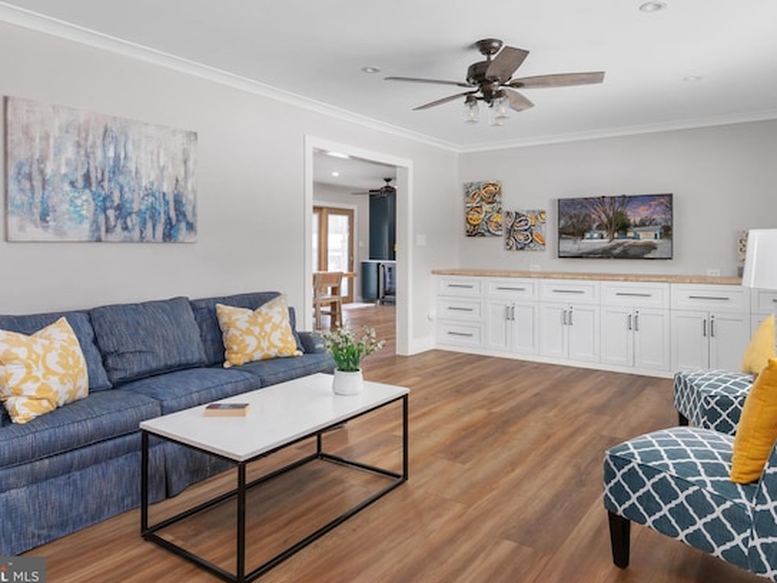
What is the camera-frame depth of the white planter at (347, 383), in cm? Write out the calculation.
Opposite edges: (332, 382), (363, 382)
Actual size across the line of sight ≈ 15.8 cm
Size in pixels = 363 - 332 = 31 px
Focal length ≈ 550 px
Distance = focal length * actual size / size in pixels = 550 * 15.8 / 31 = 280.3 cm
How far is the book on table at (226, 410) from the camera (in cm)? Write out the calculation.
Opposite edges: (205, 408), (248, 409)
Actual size across the line of sight ≈ 19.6 cm
Size in pixels = sqrt((248 - 205)^2 + (409 - 408)^2) = 43 px
Distance = focal length * actual size / size in pixels = 550 * 19.6 / 43 = 250.7 cm
